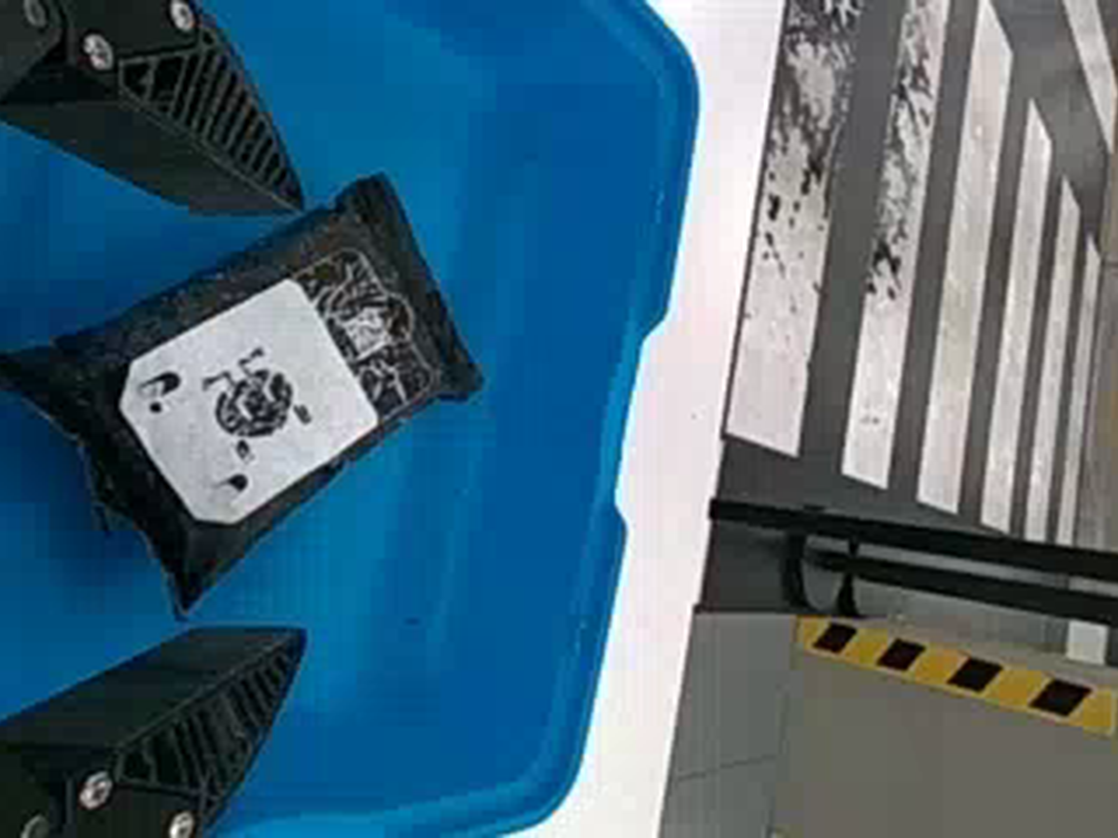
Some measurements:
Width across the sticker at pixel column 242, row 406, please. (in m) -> Approx. 0.066 m.
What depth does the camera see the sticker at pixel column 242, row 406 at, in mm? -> Approx. 232 mm.
